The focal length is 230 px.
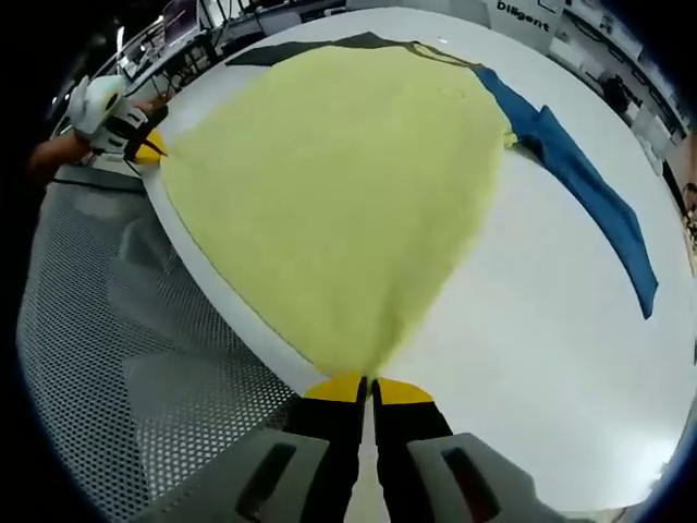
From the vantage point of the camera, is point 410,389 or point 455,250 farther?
point 455,250

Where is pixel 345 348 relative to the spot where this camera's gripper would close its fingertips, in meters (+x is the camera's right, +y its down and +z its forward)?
(-0.021, -0.014, -0.003)

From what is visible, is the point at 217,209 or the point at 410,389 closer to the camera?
the point at 410,389

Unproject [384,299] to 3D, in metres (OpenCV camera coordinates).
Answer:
(0.013, 0.015, 0.131)

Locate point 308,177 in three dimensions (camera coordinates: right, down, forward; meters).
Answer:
(-0.040, -0.072, 0.159)

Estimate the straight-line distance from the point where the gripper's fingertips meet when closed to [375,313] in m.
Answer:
0.03

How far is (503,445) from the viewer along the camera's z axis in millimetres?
99

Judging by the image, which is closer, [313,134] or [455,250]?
[455,250]

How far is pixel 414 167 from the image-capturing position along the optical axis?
156 mm

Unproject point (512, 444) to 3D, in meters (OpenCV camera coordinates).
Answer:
(0.101, 0.115, 0.098)

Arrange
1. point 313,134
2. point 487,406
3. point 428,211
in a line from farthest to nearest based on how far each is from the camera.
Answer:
point 313,134
point 428,211
point 487,406

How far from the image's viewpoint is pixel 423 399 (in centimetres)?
8.6

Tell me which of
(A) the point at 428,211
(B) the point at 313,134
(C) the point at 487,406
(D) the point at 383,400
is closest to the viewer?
(D) the point at 383,400

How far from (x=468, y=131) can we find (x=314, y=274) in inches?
7.38

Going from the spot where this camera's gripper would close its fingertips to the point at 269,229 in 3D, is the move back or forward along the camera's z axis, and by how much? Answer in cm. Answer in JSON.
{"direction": "forward", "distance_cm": 2.1}

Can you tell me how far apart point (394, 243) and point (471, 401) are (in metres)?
0.11

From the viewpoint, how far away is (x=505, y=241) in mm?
137

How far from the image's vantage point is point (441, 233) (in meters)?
0.14

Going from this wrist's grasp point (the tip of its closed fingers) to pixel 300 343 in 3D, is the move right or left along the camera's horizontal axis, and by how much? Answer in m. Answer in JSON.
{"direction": "left", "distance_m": 0.047}

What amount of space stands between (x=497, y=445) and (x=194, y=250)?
26.4cm

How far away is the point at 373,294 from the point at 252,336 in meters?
0.08

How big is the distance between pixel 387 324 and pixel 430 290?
0.106 feet

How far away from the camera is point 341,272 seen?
13.7 cm

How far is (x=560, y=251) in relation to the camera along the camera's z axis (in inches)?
5.24

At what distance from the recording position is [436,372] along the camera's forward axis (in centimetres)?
11.8

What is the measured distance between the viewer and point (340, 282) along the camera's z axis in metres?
0.14

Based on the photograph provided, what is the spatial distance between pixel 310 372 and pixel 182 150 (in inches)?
11.79
